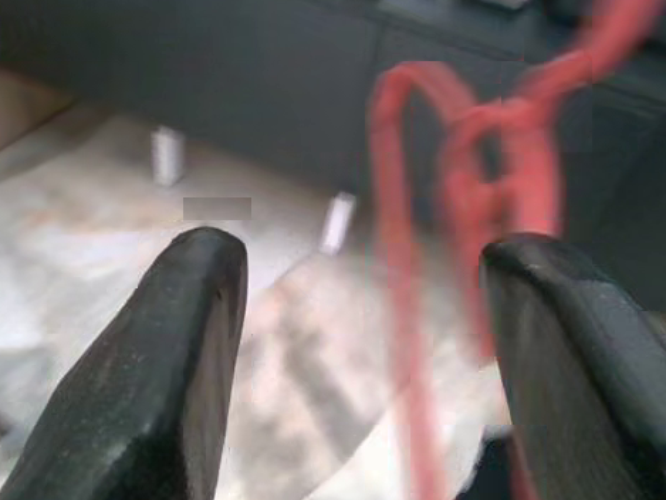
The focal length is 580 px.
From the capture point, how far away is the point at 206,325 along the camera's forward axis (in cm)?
6.9

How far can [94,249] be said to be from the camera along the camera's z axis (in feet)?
3.38

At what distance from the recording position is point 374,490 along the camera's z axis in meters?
0.83

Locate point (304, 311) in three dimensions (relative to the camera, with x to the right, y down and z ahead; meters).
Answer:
(-0.050, 0.107, 1.017)

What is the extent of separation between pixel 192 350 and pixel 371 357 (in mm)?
931

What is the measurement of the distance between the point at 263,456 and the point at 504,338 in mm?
807

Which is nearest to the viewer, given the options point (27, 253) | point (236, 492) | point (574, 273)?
point (574, 273)

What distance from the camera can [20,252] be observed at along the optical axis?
99.7 centimetres

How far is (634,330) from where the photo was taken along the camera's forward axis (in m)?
0.07

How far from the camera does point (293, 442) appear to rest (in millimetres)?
862

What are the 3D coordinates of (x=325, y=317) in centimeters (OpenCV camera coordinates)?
(-1.2, 11.7, 101.8)

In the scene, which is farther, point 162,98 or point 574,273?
point 162,98

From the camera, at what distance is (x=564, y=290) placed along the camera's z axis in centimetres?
7.5

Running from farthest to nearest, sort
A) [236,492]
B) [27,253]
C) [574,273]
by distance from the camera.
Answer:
[27,253], [236,492], [574,273]

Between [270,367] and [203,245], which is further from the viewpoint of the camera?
[270,367]

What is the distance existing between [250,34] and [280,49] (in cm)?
4.9

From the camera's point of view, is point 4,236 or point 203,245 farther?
point 4,236

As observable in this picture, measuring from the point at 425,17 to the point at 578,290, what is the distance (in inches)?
29.31

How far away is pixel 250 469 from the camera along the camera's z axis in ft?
2.71

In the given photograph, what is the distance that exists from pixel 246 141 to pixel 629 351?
2.982 ft

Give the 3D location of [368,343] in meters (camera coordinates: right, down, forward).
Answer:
(0.061, 0.158, 0.995)

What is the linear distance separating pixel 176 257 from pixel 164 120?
947 millimetres

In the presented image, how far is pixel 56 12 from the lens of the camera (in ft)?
2.94
